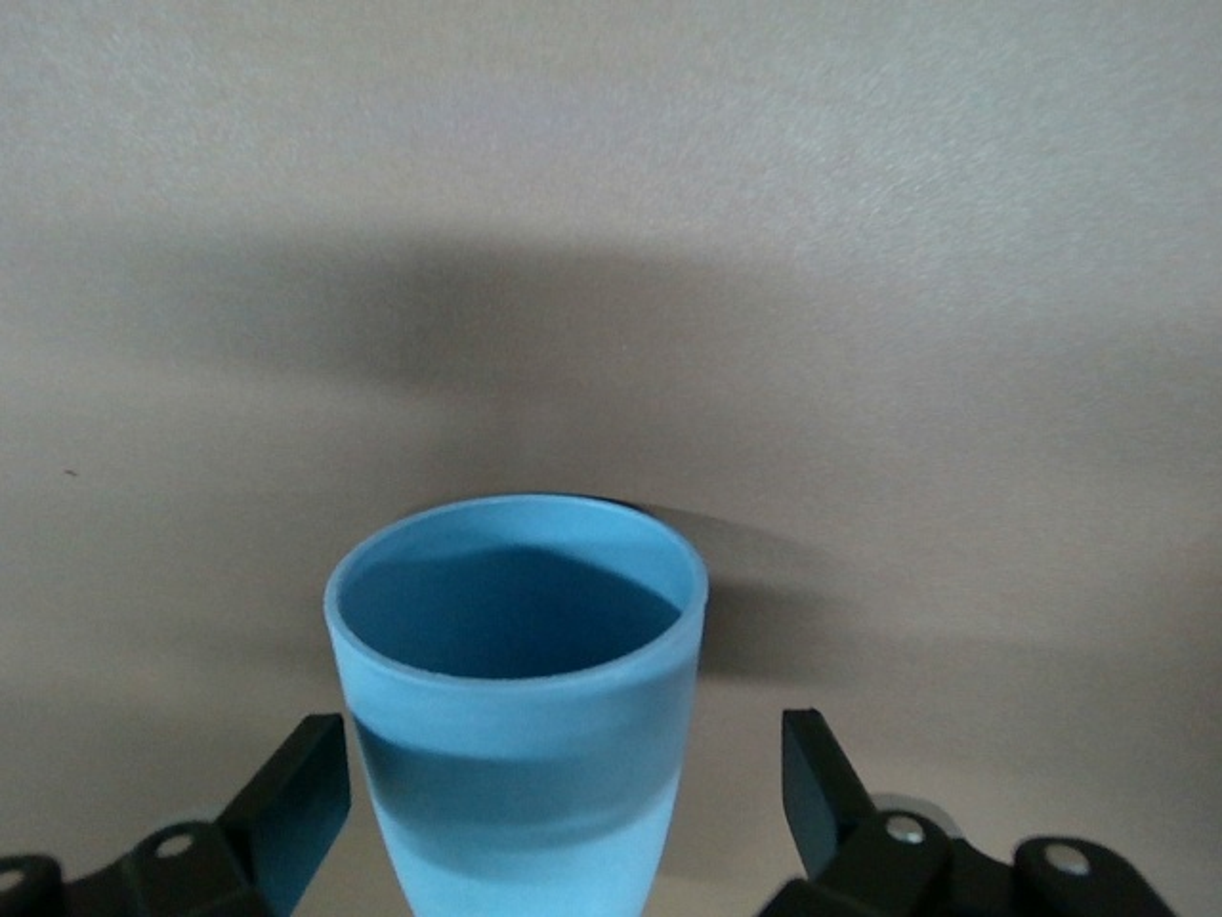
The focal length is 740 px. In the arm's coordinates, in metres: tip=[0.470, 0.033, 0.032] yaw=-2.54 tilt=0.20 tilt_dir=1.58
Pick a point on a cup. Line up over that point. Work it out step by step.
Cup: at (516, 709)
Spot straight below the gripper: (567, 730)
Error right in the image ≈ -0.003 m
Error up in the image ≈ 0.025 m
Image right, in the arm's axes = (cos(yaw), sin(yaw)) = (cos(-2.54), sin(-2.54)) = (-0.824, -0.566)
Image up, in the arm's axes = (-sin(yaw), cos(yaw)) = (0.566, -0.824)
Move = error right * image right + error up * image up = -0.003 * (-0.824, -0.566) + 0.025 * (0.566, -0.824) = (0.017, -0.019) m
Target = tip + move = (0.470, 0.033) + (0.017, -0.019) = (0.487, 0.014) m
Distance to move = sqrt(0.017^2 + (-0.019)^2) = 0.025 m
Already lined up (within 0.02 m)? 0.025 >= 0.02, so no
